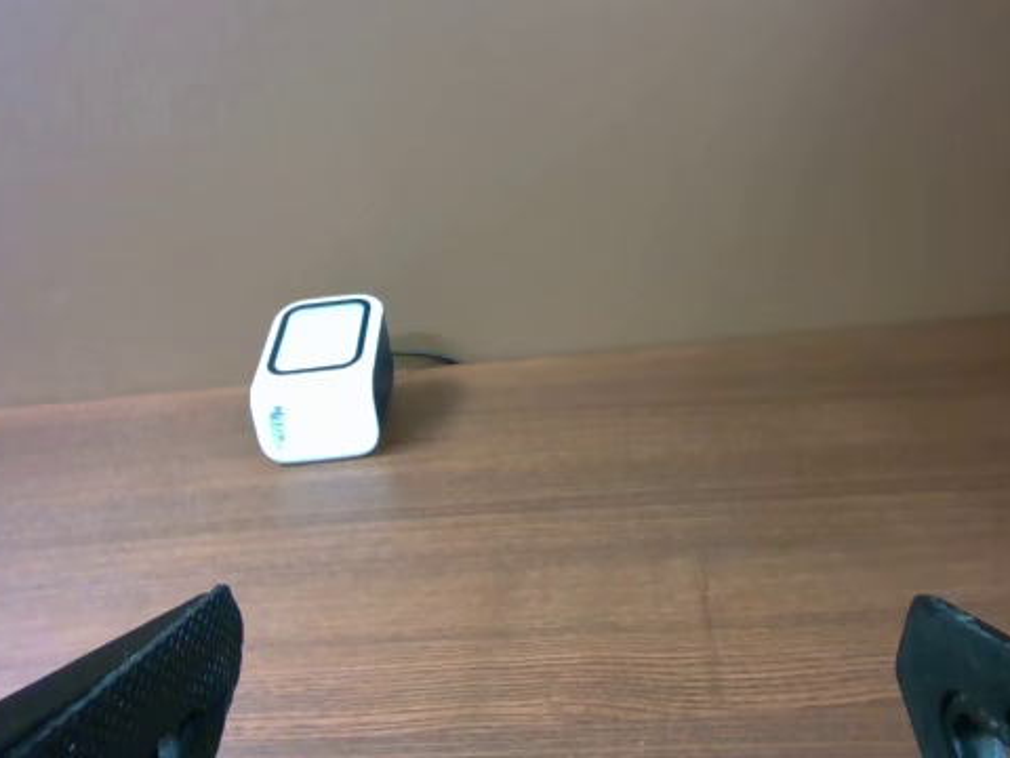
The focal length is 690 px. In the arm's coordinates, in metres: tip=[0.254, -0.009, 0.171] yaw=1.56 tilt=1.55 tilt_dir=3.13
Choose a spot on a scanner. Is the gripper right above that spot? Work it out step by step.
Scanner: pixel (320, 380)
Spot straight below the gripper: below the image
Offset right in the image ~ -0.191 m
Offset up in the image ~ 0.365 m
Image right, in the arm's axes = (cos(yaw), sin(yaw)) = (cos(1.56), sin(1.56)) = (0.011, 1.000)
Image up, in the arm's axes = (-sin(yaw), cos(yaw)) = (-1.000, 0.011)
Move = offset right * image right + offset up * image up = -0.191 * (0.011, 1.000) + 0.365 * (-1.000, 0.011) = (-0.367, -0.187) m
Target = tip + move = (0.254, -0.009) + (-0.367, -0.187) = (-0.113, -0.196) m
Length of the move = sqrt((-0.367)**2 + (-0.187)**2) = 0.412 m
Lined up (within 0.02 m)? 0.412 >= 0.02, so no
